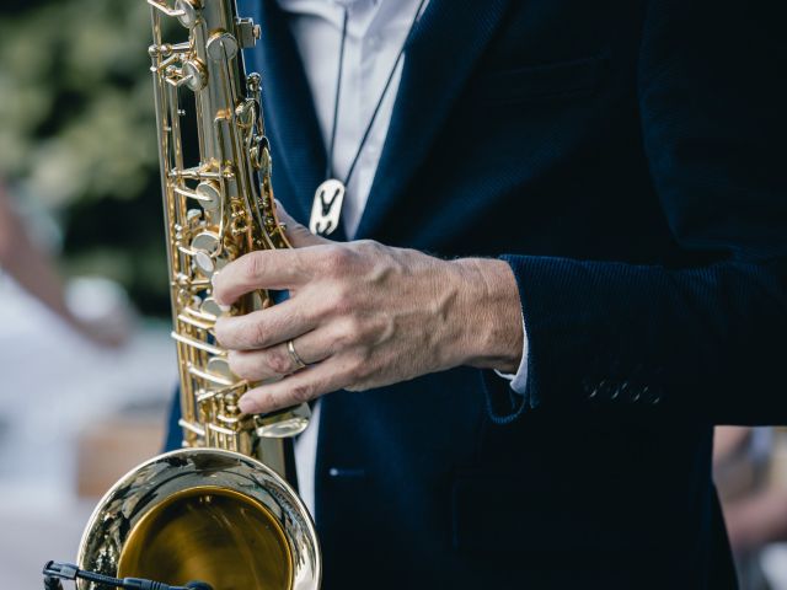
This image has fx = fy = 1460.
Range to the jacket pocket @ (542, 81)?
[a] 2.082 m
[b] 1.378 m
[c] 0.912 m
c
